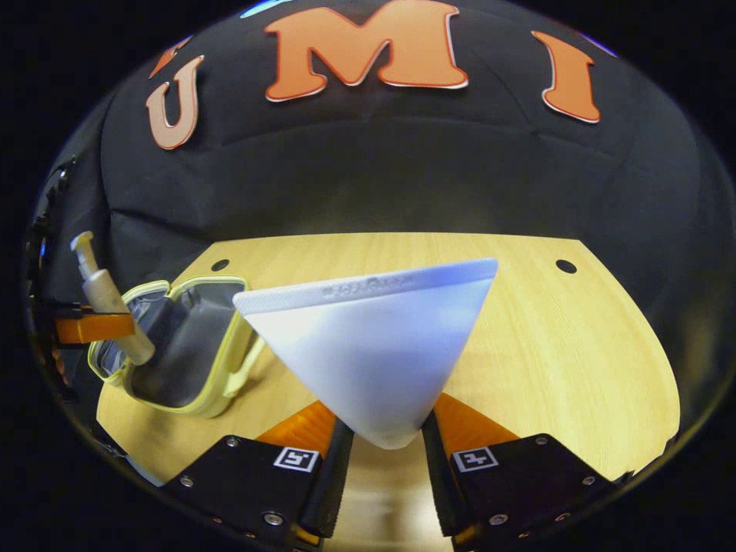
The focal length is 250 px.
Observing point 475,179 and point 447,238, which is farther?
point 447,238

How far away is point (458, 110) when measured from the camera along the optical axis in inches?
12.60

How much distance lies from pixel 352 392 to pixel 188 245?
833mm

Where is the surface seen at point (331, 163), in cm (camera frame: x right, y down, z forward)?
(-7.6, -25.5, 44.2)

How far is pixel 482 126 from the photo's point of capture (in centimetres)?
33.5

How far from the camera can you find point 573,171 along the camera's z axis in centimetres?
34.8

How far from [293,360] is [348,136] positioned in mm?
458

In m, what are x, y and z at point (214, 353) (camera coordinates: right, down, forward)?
(-0.256, 0.142, 0.329)

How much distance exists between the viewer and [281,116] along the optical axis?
1.169 ft

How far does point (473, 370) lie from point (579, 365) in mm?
183

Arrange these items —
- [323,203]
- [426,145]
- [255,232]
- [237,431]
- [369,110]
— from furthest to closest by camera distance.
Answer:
[255,232] > [323,203] > [426,145] > [369,110] > [237,431]

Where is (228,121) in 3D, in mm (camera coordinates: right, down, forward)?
(-300, -368, 352)

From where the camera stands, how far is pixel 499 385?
259mm

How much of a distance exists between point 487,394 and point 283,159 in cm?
58.4

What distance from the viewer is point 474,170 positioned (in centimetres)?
41.6

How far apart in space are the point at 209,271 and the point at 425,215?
0.558 metres

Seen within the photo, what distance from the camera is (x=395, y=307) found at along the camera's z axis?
0.060m

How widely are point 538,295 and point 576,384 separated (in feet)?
0.675

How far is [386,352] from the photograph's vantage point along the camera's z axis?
65 mm

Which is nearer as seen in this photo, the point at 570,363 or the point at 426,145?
the point at 570,363

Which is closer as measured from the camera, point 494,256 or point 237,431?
point 237,431

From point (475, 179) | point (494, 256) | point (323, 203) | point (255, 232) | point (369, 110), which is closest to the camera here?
point (369, 110)

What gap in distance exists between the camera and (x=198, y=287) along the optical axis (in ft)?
1.309
